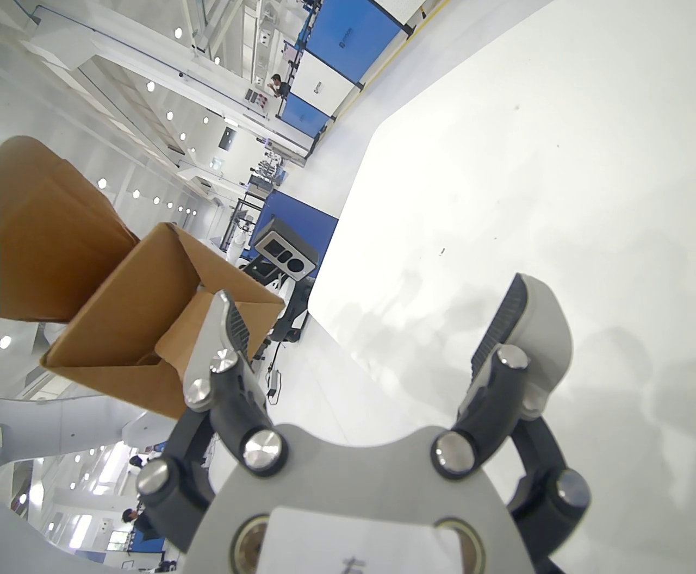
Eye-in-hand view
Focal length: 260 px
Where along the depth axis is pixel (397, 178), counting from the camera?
0.556 m

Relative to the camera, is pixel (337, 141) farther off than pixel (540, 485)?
yep

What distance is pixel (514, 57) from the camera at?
0.380 m

